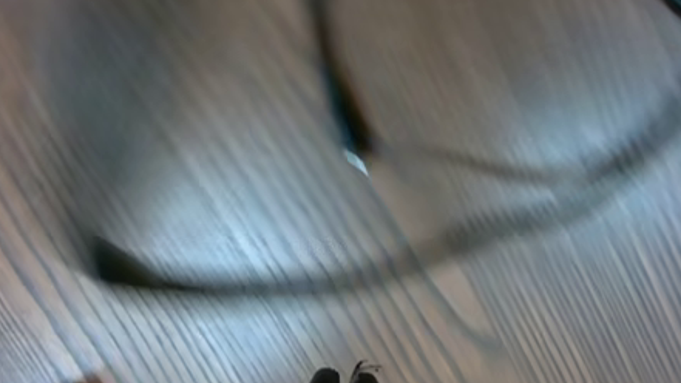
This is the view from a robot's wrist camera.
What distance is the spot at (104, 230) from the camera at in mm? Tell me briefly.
234 mm from the camera.
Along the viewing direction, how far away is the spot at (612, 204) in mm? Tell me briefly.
Roughly 184 mm.
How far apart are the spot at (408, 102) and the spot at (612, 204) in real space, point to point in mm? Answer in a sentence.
It comes to 85 mm.
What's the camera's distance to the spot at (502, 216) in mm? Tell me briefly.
Close to 193 mm.
